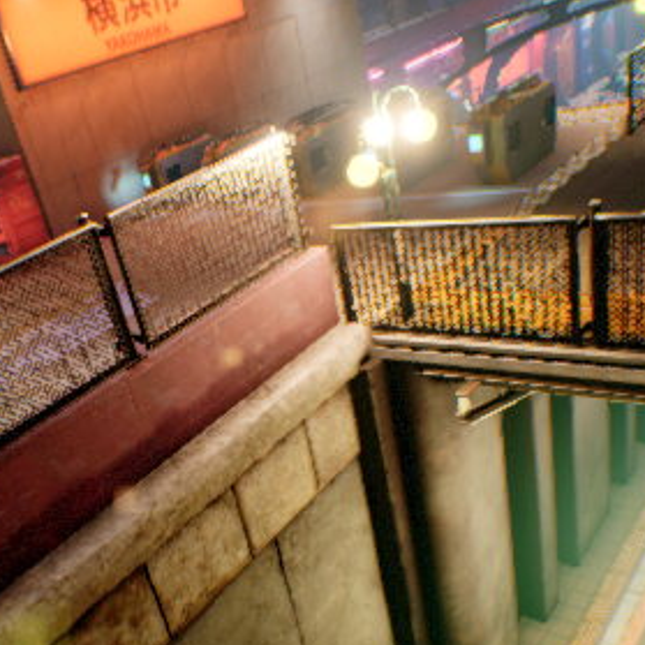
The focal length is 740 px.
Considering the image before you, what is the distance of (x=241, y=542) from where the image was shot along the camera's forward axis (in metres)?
6.93

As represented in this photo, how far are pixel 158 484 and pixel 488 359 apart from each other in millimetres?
3418

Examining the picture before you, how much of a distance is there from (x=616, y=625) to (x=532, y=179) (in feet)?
22.6

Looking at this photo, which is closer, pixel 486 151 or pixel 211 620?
pixel 211 620

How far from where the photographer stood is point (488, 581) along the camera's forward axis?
9990mm

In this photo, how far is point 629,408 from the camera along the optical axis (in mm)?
14622

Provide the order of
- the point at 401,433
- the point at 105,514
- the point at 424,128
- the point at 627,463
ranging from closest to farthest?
the point at 105,514, the point at 424,128, the point at 401,433, the point at 627,463

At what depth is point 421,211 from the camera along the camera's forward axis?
39.2ft

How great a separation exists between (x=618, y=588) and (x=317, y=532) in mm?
6789

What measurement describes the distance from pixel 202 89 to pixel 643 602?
1359 centimetres

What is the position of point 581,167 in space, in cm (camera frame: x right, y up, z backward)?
(364, 216, -1221)

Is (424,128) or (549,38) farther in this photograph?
(549,38)

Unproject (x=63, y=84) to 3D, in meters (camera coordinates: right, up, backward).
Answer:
(-5.13, 4.58, -14.44)

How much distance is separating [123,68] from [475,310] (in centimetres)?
1119

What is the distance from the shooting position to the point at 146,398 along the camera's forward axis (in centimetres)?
609

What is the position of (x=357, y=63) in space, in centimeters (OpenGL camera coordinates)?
(71, 718, -2276)

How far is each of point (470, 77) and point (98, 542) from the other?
3561cm

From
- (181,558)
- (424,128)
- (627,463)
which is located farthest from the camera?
(627,463)

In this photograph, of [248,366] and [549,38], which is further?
[549,38]

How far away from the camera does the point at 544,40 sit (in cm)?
4470

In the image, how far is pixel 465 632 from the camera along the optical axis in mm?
9719

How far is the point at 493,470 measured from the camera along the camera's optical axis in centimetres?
975

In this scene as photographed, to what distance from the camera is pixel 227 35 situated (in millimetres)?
18229
